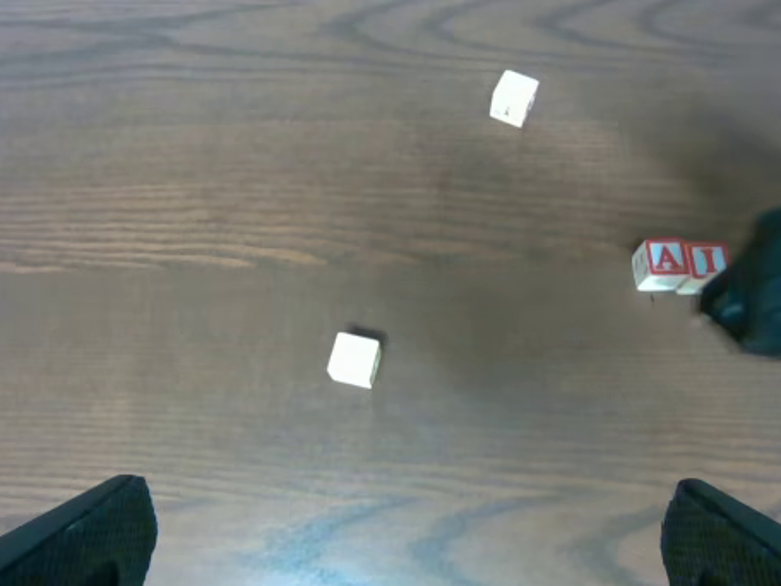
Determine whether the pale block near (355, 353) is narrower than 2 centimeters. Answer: No.
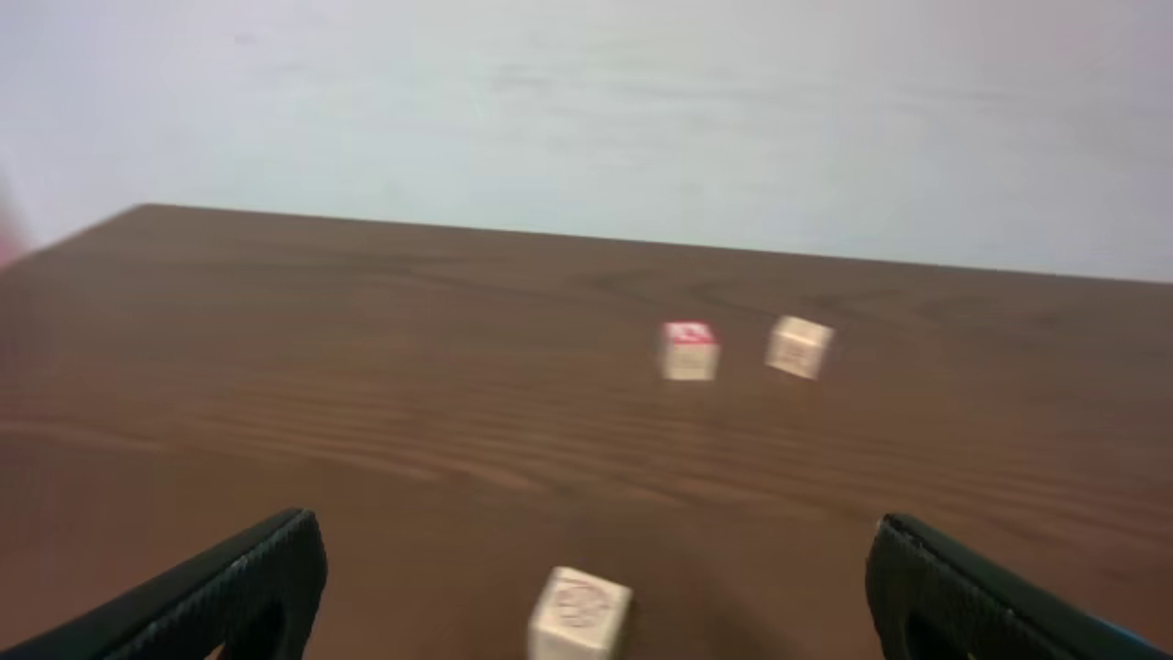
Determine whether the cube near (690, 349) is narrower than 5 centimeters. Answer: Yes.
